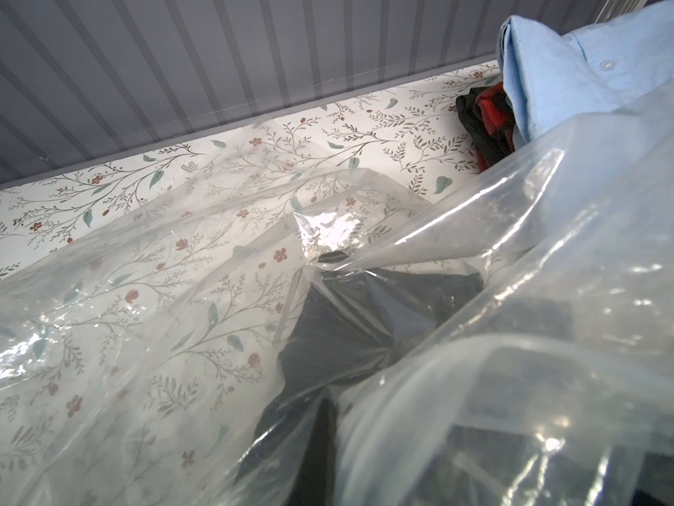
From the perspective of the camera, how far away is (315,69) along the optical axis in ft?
1.439

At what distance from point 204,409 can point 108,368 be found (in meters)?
0.114

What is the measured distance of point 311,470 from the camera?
0.065 m

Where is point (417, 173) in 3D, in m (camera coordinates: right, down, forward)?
(0.105, -0.097, 0.371)

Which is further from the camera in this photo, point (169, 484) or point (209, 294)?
point (209, 294)

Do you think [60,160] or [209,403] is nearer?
[209,403]

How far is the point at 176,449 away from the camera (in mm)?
242

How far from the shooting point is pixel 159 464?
238mm

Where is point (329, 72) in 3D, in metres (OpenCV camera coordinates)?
(-0.013, -0.268, 0.448)

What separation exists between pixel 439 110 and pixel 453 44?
0.137 metres

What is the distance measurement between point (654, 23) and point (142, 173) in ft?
2.068

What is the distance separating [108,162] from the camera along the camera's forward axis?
16.67 inches

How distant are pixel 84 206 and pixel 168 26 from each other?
0.818ft

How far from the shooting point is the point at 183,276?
1.057ft

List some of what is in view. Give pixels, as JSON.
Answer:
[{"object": "film", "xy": [103, 327]}]

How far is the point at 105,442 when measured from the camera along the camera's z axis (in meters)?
0.249

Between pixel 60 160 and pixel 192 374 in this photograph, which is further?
pixel 60 160

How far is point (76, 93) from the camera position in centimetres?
37.4
